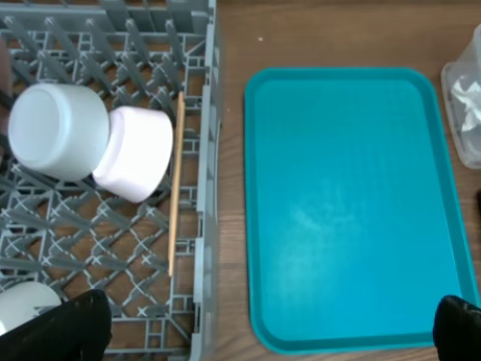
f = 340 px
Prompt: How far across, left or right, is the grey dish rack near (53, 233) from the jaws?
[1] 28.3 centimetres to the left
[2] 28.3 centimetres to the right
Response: 1

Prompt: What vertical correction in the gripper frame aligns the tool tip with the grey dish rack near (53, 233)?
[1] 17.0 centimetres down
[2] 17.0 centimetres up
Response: 1

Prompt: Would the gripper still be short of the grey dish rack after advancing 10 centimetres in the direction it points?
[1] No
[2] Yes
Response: 2

